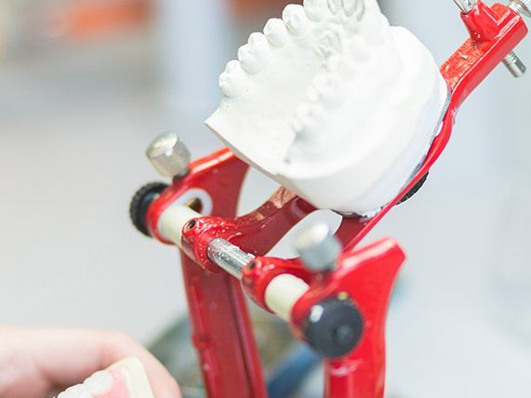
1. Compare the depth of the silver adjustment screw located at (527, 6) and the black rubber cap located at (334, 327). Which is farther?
silver adjustment screw
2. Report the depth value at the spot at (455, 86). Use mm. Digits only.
502
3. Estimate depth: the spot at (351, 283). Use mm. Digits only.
457
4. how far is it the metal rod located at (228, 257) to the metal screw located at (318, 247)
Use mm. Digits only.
57
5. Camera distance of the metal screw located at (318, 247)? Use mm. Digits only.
444
